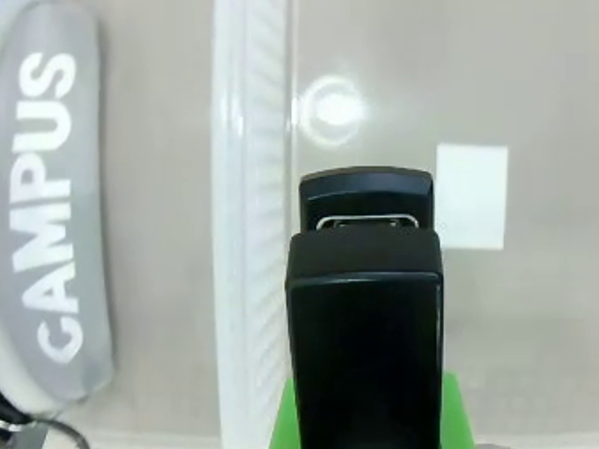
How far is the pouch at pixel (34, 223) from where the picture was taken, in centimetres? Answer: Looks like 28.8 centimetres.
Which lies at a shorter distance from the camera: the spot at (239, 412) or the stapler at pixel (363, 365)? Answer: The stapler at pixel (363, 365), I think.
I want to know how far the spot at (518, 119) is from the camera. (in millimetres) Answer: Depth: 301 millimetres.
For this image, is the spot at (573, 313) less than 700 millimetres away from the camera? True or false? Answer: true
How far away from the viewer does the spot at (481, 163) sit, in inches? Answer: Somewhere near 12.0 inches.
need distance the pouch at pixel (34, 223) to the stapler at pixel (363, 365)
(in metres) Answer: The distance is about 0.230 metres.
